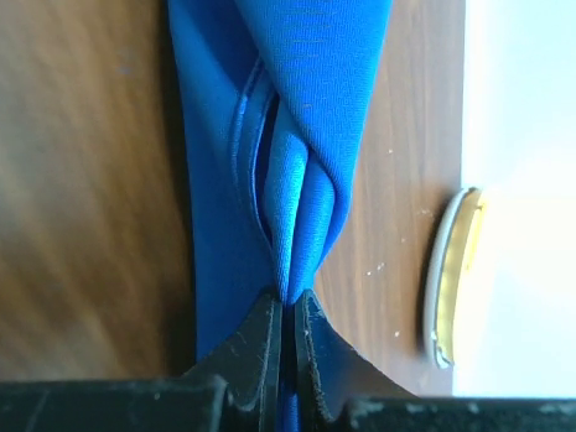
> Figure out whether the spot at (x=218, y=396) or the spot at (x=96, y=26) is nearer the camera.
The spot at (x=218, y=396).
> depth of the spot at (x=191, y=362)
0.191 meters or so.
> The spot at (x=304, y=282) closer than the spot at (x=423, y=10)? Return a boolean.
True
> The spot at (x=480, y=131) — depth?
It's 0.556 meters away.
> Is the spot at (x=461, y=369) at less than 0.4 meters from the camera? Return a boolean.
False
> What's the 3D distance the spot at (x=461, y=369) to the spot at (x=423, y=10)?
I get 0.570 meters.
